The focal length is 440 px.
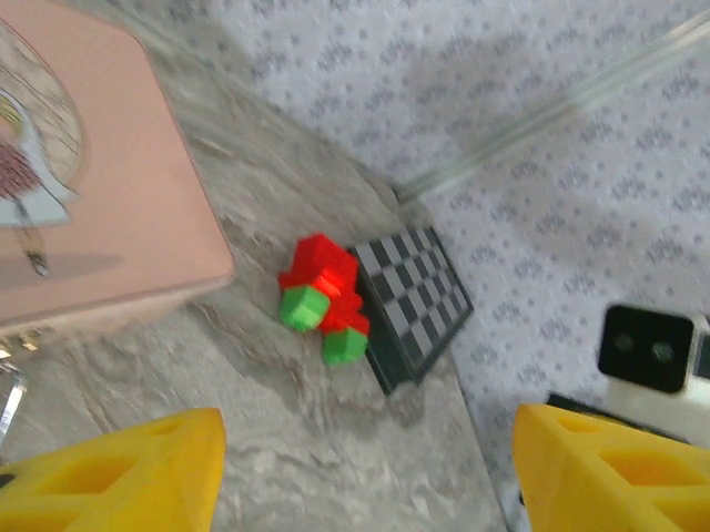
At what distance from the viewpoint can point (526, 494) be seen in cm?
8.7

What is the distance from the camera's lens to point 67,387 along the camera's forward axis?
241mm

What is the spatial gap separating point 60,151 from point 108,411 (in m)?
0.150

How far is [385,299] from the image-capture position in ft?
1.722

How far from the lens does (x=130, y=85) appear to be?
0.841 ft

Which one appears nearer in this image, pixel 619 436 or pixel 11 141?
pixel 619 436

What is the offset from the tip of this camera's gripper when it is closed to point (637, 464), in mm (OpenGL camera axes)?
(44, 3, 23)

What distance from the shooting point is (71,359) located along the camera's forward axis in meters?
0.249

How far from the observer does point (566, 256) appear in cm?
74.3

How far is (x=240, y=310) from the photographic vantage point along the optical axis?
37.8 cm

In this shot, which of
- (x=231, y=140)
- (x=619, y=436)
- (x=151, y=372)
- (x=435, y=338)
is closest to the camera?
(x=619, y=436)

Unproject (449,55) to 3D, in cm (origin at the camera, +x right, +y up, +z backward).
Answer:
(12.8, 30.3, -62.1)

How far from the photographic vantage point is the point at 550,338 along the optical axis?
735mm

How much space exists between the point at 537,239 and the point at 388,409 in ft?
1.456

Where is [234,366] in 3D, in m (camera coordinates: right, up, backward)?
(-0.101, -0.080, -0.347)

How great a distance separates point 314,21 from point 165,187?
36.8 cm

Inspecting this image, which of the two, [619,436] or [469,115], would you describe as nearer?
[619,436]

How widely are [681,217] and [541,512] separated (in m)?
0.752

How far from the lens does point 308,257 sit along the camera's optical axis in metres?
0.424

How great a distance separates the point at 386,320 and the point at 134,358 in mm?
284

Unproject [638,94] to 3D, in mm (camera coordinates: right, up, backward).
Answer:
(466, 288, -721)

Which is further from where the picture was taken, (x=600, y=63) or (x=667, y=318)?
(x=600, y=63)

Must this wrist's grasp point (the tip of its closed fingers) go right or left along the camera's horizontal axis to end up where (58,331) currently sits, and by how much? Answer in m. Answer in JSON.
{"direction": "left", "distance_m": 0.129}

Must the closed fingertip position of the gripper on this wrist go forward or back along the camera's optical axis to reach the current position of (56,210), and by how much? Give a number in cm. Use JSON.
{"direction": "forward", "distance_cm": 9.7}

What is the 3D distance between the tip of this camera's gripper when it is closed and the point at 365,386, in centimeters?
40.7

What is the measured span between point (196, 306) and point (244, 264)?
77 millimetres

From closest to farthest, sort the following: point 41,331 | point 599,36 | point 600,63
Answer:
1. point 41,331
2. point 599,36
3. point 600,63
